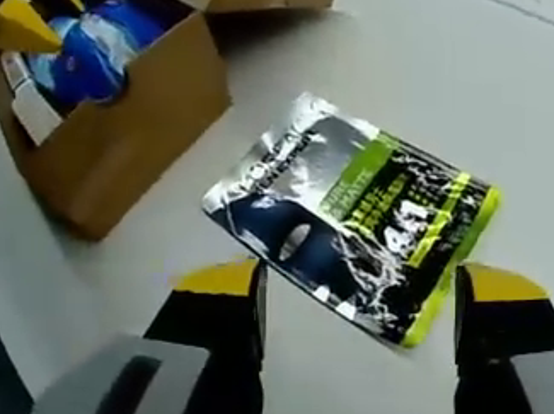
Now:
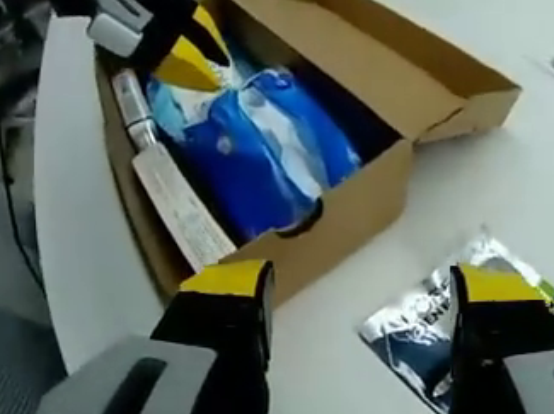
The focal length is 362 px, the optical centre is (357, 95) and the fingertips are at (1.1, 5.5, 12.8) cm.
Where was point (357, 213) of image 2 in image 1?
[175, 93]
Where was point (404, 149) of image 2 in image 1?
[197, 18]
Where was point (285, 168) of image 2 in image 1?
[112, 62]
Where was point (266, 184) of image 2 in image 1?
[98, 78]
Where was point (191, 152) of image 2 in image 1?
[57, 87]
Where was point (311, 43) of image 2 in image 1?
out of view
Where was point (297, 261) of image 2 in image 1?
[128, 138]
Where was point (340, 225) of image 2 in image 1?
[159, 101]
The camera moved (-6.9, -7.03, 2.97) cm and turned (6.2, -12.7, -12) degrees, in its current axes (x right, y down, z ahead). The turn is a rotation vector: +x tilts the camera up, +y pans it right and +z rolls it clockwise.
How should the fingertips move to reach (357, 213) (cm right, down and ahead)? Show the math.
Same point in image 1: (175, 93)
Lens distortion: too large to triangulate
Estimated depth ≈ 20.3 cm
Right of the camera ≈ 0.0 cm
Down from the camera ≈ 6.9 cm
Offset = (right, down, depth) - fingertips = (0.0, 6.9, 20.3) - (1.1, 5.5, 12.8) = (-1.1, 1.4, 7.5) cm
If I closed now, would that point be between the fingertips? no
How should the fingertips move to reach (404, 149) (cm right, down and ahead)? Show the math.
Same point in image 1: (197, 18)
Lens distortion: too large to triangulate
Estimated depth ≈ 20.1 cm
Right of the camera = (x - centre x) × depth / focal length = (404 - 357) × 20.1 / 362 = 2.6 cm
Down from the camera = (y - centre y) × depth / focal length = (149 - 95) × 20.1 / 362 = 3.0 cm
Offset = (right, down, depth) - fingertips = (2.6, 3.0, 20.1) - (1.1, 5.5, 12.8) = (1.5, -2.5, 7.3) cm
If I closed now, would that point be between the fingertips? no
